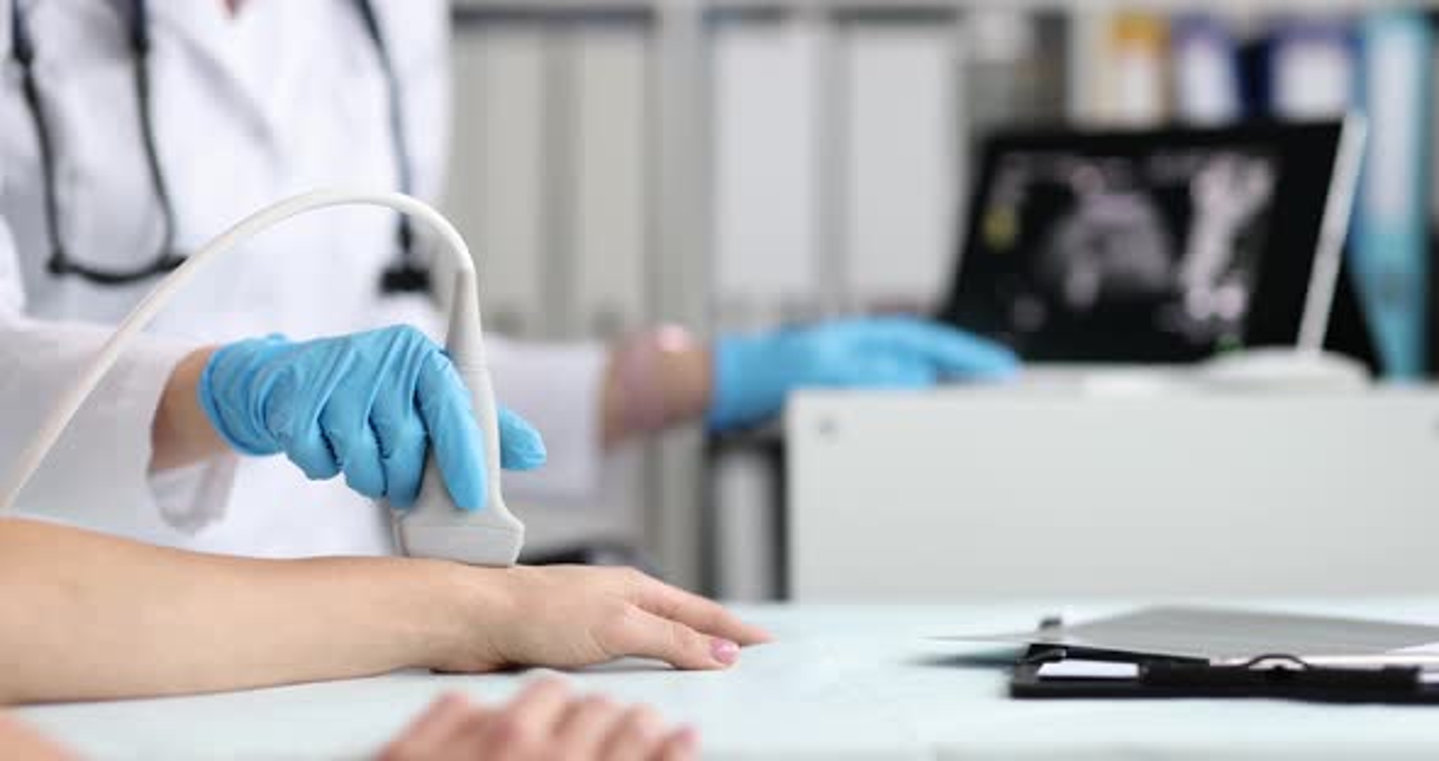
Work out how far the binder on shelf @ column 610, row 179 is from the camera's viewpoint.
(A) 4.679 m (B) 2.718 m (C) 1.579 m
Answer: B
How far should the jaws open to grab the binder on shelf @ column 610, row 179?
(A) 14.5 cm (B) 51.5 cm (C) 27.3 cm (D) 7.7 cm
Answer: D
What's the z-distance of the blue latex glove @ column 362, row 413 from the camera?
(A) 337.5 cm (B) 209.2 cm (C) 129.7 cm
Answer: C
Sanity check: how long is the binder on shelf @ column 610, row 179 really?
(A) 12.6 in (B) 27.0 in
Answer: A
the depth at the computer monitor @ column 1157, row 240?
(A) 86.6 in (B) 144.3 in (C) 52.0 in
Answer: A
